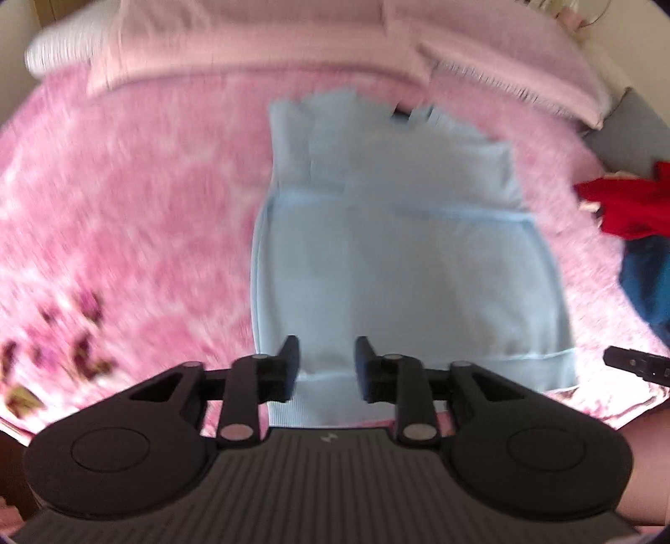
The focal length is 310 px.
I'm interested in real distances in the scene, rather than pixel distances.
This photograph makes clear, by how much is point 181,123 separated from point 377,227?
1.282ft

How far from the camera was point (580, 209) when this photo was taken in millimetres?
532

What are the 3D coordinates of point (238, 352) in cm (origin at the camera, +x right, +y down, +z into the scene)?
(-9.5, 9.0, 31.7)

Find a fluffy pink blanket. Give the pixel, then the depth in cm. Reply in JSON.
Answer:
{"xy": [125, 218], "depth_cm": 37.0}

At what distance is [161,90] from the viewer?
50.9 centimetres

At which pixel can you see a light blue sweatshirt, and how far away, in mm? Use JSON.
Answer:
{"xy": [401, 260], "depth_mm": 390}

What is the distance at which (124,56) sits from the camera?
0.424m

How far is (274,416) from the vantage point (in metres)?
0.290

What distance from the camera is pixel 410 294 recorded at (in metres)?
0.368

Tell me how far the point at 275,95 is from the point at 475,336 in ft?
1.747

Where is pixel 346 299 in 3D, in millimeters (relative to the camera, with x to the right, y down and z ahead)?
(21, 36, 356)

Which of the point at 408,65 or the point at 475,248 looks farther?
the point at 408,65

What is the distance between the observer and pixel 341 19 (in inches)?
19.48

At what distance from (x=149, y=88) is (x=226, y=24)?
0.701 feet

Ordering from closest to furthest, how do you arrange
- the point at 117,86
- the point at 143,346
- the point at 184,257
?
the point at 143,346 < the point at 184,257 < the point at 117,86

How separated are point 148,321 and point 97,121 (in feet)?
1.530

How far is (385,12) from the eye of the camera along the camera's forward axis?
503mm

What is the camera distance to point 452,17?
513mm

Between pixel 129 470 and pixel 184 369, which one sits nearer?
pixel 129 470
